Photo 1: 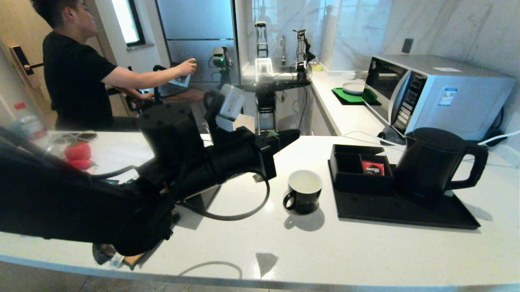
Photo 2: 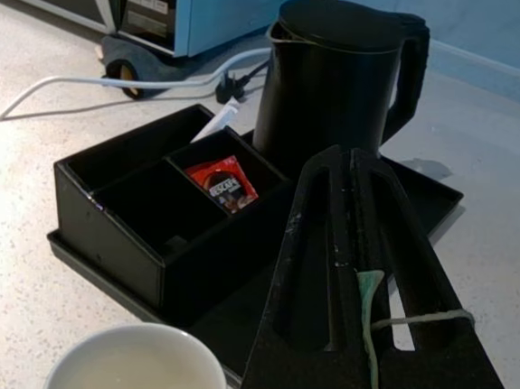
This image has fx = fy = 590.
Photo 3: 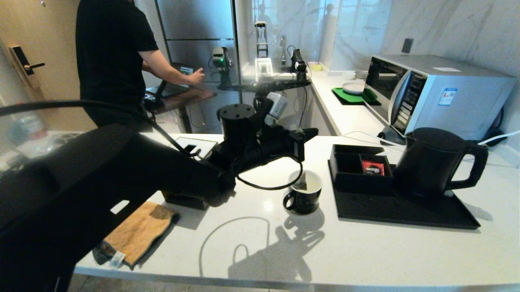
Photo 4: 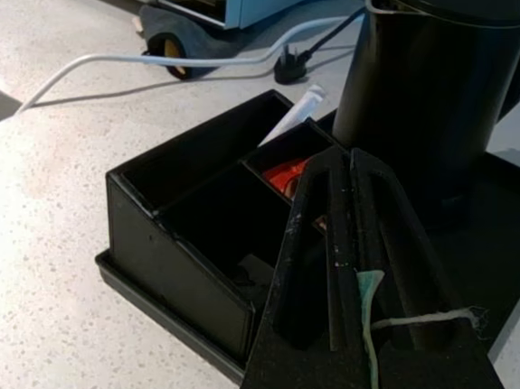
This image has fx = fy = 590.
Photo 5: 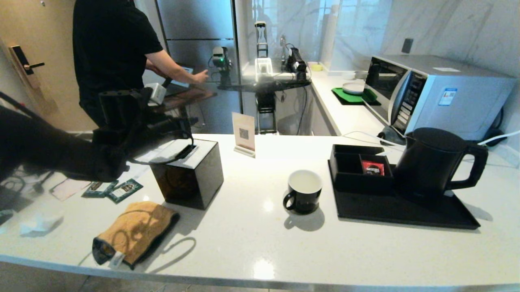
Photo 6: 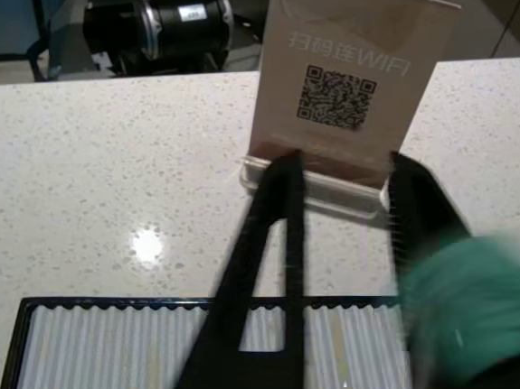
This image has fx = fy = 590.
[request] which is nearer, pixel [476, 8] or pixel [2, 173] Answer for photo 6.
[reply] pixel [2, 173]
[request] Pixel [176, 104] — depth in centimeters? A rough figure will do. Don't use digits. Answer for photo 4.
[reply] sixty centimetres
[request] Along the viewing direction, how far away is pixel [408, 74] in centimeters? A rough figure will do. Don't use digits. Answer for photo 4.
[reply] forty-one centimetres
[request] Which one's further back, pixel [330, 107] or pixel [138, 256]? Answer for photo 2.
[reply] pixel [330, 107]
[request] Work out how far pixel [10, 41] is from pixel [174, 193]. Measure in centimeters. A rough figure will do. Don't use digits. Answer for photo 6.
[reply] one hundred fifty-four centimetres
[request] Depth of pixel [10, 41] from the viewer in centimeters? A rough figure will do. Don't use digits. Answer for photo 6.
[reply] one hundred seventy-three centimetres
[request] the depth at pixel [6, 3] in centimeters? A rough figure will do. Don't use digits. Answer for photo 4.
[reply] seventy-four centimetres
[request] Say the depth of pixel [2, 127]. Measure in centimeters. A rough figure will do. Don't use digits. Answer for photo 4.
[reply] fifty-four centimetres
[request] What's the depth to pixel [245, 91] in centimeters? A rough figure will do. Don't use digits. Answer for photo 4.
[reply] sixty-four centimetres
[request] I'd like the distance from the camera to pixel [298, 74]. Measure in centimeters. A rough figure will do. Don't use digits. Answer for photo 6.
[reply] thirty-seven centimetres
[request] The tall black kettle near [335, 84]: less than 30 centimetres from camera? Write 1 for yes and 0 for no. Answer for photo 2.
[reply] 0
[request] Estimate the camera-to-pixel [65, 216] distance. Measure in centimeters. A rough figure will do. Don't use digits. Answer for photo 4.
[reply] forty-six centimetres
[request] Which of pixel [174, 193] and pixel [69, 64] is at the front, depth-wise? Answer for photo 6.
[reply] pixel [174, 193]
